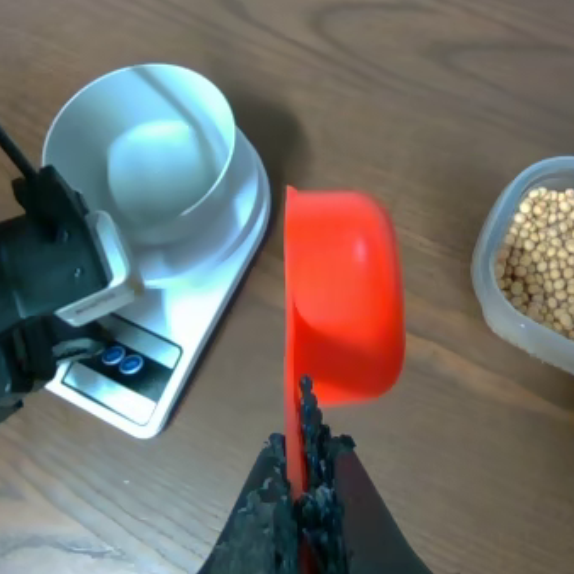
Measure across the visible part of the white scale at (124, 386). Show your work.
Actual span ≈ 19.6 cm
Edges: (97, 416), (264, 170)
Span in the image = √((264 − 97)² + (416 − 170)²) = 297 px
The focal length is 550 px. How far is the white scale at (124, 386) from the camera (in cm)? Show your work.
Depth = focal length × actual span / span in the image = 550 × 19.6 / 297 = 36.3 cm
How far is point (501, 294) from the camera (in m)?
0.293
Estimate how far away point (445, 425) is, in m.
0.342
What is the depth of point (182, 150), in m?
0.378
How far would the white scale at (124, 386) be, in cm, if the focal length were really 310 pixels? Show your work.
Depth = focal length × actual span / span in the image = 310 × 19.6 / 297 = 20.5 cm
